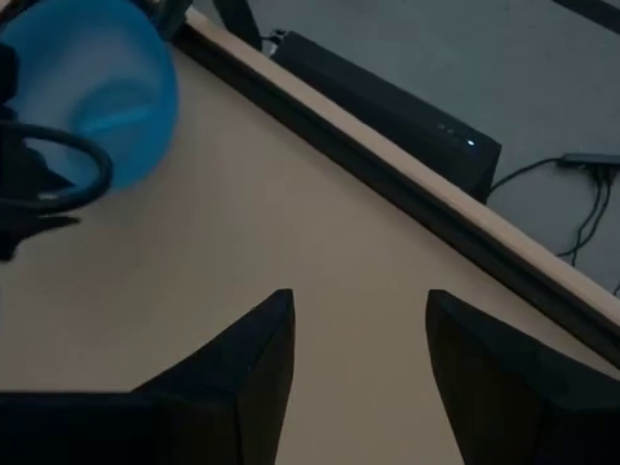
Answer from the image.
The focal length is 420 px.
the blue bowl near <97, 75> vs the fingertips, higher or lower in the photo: Higher.
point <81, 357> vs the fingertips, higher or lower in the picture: Lower.
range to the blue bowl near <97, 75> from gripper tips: 402 mm.
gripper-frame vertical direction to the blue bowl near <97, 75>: Up.
